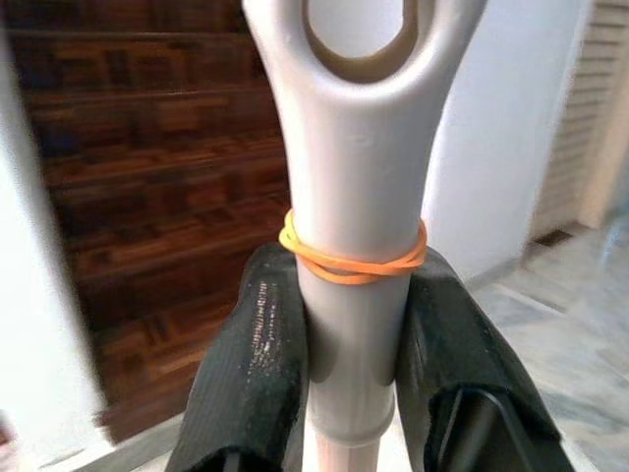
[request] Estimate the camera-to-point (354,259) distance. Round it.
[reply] about 6 cm
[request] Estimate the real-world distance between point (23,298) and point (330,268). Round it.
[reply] about 76 cm
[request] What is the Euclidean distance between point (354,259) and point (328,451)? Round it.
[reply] about 6 cm
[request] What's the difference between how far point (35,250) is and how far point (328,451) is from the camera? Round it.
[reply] about 52 cm
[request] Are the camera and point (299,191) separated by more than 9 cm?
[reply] no
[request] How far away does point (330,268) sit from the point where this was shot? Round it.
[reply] about 6 cm
